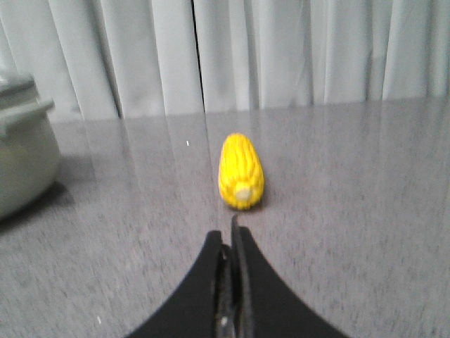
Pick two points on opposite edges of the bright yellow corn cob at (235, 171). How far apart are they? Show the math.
True size ≈ 5.1 cm
Opposite edges: (219, 171), (262, 171)
Size in pixels = 262 − 219 = 43 px
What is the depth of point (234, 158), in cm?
40.8
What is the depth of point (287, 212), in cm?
37.2
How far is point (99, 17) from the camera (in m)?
0.727
